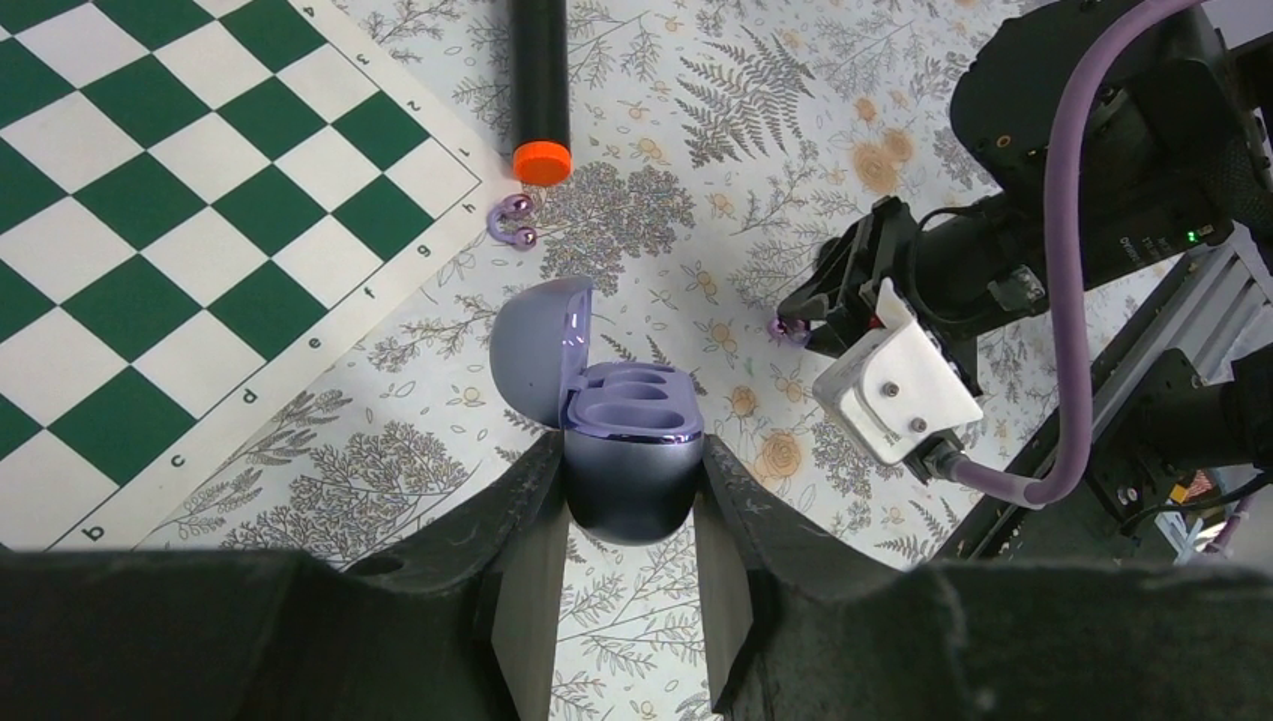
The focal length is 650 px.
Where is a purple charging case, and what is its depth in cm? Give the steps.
Location: (620, 406)
Edge pixels: (536, 285), (678, 526)
Apparent size = sqrt((678 - 536)^2 + (526 - 285)^2) = 280 px
Actual size: about 5.4 cm
Distance from the camera = focal length * actual size / apparent size = 650 * 5.4 / 280 = 12.5 cm
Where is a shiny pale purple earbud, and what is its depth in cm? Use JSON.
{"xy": [515, 206], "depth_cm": 36.0}
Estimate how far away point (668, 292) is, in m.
0.394
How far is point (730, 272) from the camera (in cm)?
41.7
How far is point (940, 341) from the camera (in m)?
0.296
